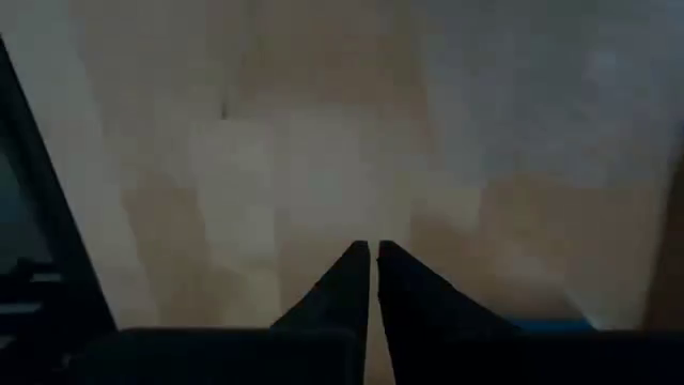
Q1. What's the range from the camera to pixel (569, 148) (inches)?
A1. 8.0in

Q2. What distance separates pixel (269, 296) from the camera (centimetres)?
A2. 24.5cm

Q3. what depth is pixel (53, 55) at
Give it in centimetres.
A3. 16.4cm

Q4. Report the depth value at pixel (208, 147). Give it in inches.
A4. 7.5in

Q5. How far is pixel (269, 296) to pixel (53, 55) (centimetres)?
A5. 18.2cm

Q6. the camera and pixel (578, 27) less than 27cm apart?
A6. yes

